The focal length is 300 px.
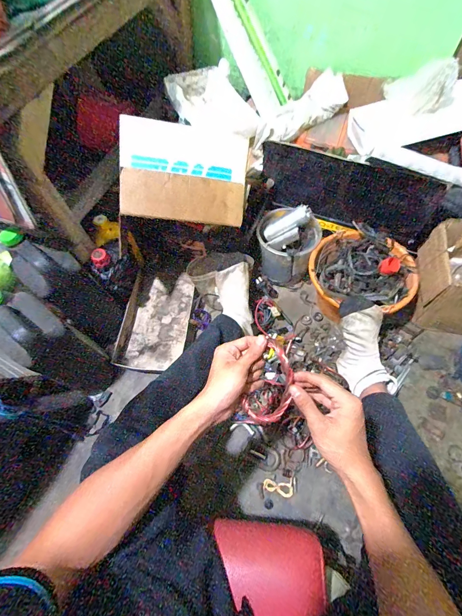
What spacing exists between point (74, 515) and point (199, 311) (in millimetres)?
607

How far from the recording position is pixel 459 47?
0.731m

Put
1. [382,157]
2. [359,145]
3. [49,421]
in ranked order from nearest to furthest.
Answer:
[382,157] < [49,421] < [359,145]

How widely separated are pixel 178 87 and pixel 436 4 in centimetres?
63.8

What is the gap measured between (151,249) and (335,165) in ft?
1.824

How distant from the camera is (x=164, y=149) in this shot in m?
0.613

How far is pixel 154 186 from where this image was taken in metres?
0.624

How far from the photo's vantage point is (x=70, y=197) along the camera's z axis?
693 millimetres

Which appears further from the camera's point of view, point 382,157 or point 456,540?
point 382,157

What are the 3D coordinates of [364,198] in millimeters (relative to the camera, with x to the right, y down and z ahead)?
(336, -275, 741)

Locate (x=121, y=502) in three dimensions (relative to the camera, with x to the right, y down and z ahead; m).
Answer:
(-0.129, 0.230, 0.349)

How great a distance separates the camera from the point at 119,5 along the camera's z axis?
633 millimetres

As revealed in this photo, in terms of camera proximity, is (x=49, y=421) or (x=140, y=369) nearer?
(x=49, y=421)

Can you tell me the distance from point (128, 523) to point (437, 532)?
41.5cm

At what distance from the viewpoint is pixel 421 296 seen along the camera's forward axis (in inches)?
30.09

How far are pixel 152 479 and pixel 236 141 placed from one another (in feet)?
2.169

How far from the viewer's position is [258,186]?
0.807 metres

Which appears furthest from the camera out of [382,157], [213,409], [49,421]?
[49,421]

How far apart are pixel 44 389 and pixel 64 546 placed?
44.0 cm

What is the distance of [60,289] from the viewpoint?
0.673 m

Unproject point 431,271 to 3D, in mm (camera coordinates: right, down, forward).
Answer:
(498, -90, 732)

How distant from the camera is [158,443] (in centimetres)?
37.6

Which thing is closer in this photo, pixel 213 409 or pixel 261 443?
pixel 213 409
